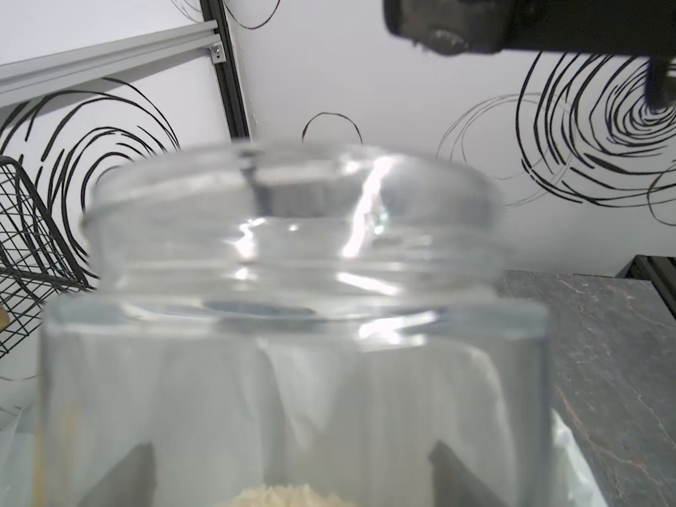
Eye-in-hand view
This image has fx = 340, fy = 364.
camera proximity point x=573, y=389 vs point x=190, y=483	Point x=190, y=483.
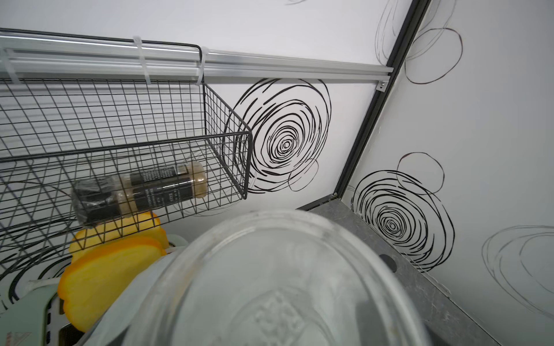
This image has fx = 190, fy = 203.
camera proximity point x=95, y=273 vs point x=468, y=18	Point x=95, y=273.
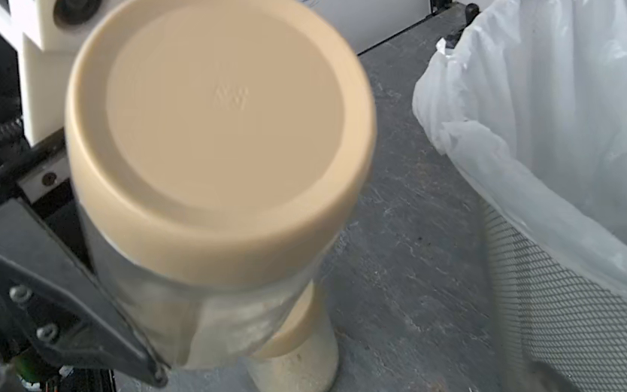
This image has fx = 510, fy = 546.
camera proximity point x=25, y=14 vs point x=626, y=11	Point x=25, y=14.
